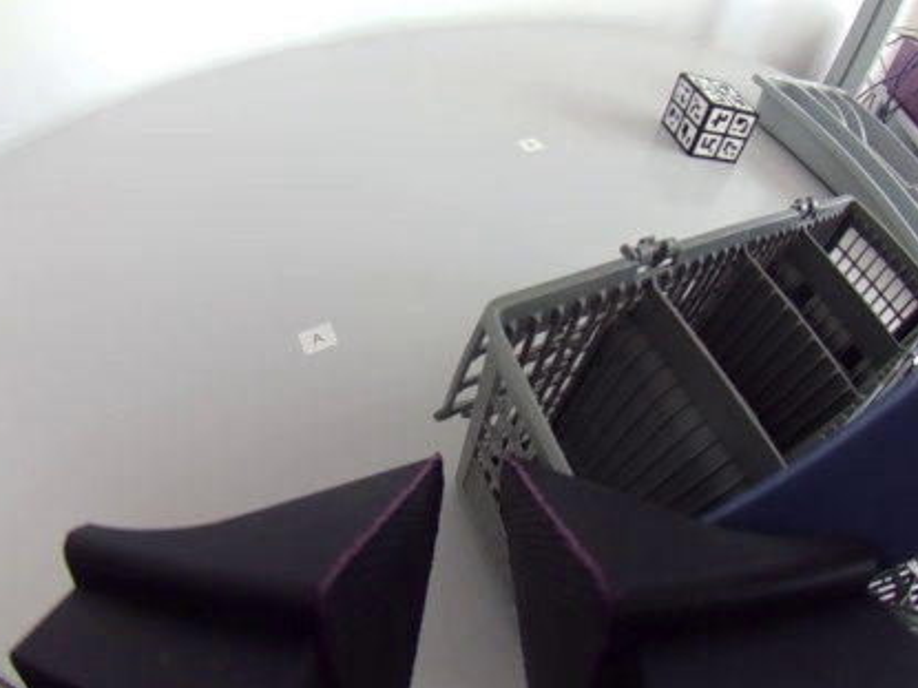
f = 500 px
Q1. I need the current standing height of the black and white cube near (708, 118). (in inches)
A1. I'd say 2.4 inches.

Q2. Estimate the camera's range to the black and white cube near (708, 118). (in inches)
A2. About 14.6 inches.

